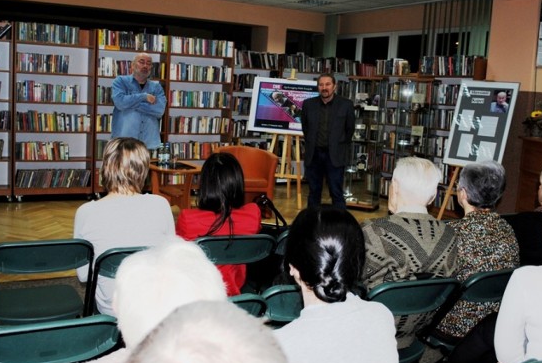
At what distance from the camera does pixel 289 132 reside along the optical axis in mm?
8422

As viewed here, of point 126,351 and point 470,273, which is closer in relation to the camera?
point 126,351

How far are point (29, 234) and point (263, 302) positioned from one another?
440 cm

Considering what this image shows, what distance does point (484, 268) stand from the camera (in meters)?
2.67

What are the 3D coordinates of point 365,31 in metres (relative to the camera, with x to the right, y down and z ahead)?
(1.79, -2.84, 11.52)

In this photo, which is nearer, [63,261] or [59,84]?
[63,261]

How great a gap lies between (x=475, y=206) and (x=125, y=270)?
2.06 metres

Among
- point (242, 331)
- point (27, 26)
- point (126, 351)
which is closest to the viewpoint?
point (242, 331)

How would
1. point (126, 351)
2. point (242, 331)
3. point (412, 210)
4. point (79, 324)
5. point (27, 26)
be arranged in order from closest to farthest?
1. point (242, 331)
2. point (126, 351)
3. point (79, 324)
4. point (412, 210)
5. point (27, 26)

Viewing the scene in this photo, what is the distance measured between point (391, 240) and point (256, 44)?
978 centimetres

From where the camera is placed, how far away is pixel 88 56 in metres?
8.06

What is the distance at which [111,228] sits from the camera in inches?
110

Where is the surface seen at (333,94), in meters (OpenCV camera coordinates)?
(0.70, -0.98, 6.86)

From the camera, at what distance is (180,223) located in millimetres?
3002

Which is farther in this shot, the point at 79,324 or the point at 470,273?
the point at 470,273

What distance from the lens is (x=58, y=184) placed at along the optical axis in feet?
25.7

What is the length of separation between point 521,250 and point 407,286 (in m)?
1.15

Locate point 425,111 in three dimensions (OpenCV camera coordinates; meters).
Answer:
(2.07, -0.94, 8.20)

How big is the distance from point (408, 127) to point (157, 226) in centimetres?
603

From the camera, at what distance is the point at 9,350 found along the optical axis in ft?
5.64

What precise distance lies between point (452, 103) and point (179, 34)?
19.5ft

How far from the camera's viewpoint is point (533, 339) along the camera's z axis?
201cm

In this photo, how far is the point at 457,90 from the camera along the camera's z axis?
7.94 meters
